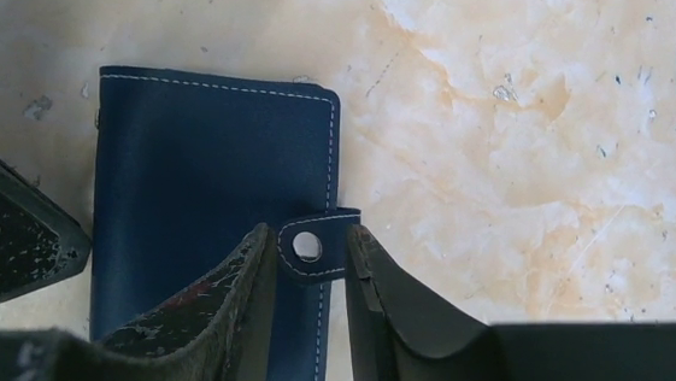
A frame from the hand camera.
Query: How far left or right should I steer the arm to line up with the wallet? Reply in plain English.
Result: The sideways correction needed to align the end effector with the wallet is 3.0 cm left.
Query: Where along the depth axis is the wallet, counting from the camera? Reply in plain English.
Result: The distance between the lens and the wallet is 16.3 cm.
